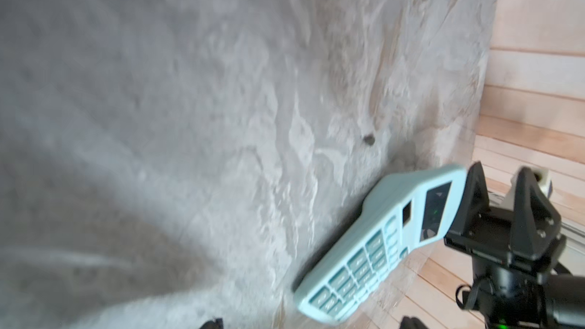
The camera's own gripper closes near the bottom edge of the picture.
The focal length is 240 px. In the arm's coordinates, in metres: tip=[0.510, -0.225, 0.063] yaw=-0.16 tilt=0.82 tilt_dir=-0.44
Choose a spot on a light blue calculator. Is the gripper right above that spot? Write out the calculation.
Light blue calculator: pixel (411, 204)
Going straight down, the gripper lands at: (251, 262)
Gap right in the image ~ 0.105 m
Gap up in the image ~ -0.013 m (measured in the arm's xy plane; from this camera angle, the point appears above the landing spot)
Image right, in the arm's axes = (cos(yaw), sin(yaw)) = (cos(-0.16), sin(-0.16)) = (0.987, -0.159)
Image up, in the arm's axes = (-sin(yaw), cos(yaw)) = (0.159, 0.987)
Move = gap right * image right + gap up * image up = 0.105 * (0.987, -0.159) + (-0.013) * (0.159, 0.987) = (0.102, -0.030) m
Target = tip + move = (0.510, -0.225) + (0.102, -0.030) = (0.612, -0.255) m
Distance to move = sqrt(0.102**2 + (-0.030)**2) = 0.106 m
Lined up (within 0.02 m)? 0.106 >= 0.02, so no
